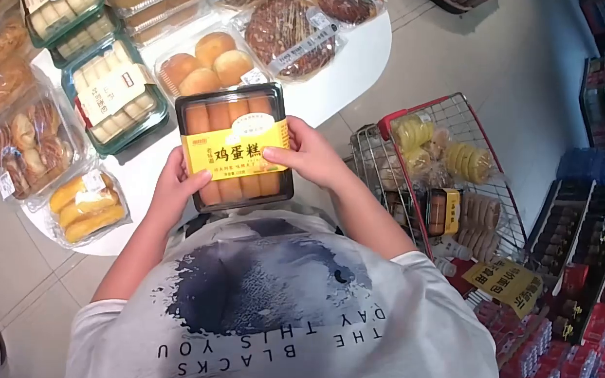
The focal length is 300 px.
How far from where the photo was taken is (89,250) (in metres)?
0.530

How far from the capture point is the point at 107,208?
1.719ft

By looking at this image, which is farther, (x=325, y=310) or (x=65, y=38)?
(x=65, y=38)

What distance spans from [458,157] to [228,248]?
2.616ft

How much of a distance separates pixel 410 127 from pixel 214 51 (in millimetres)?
583

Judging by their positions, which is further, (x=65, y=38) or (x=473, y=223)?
(x=473, y=223)

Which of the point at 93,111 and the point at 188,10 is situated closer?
the point at 93,111

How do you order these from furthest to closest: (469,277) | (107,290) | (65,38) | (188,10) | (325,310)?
(469,277) → (188,10) → (65,38) → (107,290) → (325,310)

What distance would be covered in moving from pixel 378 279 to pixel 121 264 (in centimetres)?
31.8

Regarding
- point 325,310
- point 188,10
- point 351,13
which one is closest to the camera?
point 325,310

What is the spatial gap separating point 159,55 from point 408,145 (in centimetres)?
71.1

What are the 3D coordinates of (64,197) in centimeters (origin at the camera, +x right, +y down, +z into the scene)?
(-50.6, 2.7, 49.2)

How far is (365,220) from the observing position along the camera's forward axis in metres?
0.385

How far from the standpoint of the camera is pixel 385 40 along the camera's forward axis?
790mm

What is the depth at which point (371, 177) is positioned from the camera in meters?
0.893

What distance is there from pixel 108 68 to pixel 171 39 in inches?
7.97

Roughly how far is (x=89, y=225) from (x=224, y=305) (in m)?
0.475

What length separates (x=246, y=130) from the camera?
1.150 ft

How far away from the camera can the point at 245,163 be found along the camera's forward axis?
0.367 meters

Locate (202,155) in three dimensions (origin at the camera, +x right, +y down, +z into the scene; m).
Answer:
(-0.122, -0.041, 0.349)

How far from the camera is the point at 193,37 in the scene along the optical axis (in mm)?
585

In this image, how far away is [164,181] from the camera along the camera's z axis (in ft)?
1.190

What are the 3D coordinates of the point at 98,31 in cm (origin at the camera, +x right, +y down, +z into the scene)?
(-38.8, -31.1, 42.1)
